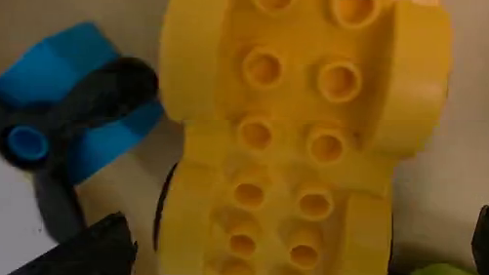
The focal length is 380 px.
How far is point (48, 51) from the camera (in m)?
0.09
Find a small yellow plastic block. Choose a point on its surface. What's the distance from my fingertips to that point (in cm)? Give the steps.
Where the fingertips would meet: at (302, 230), depth ≈ 9.5 cm
Small yellow plastic block: at (305, 64), depth ≈ 8.1 cm
Ahead = object depth − fingertip depth = 8.1 − 9.5 = -1.4 cm
Right of the fingertips ≈ 0.1 cm
Down from the fingertips ≈ -4.0 cm
Straight-line distance = √(ahead² + right² + down²) = √((-1.4)² + 0.1² + (-4.0)²) = 4.2 cm
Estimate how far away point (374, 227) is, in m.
0.09
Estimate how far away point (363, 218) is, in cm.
8.9
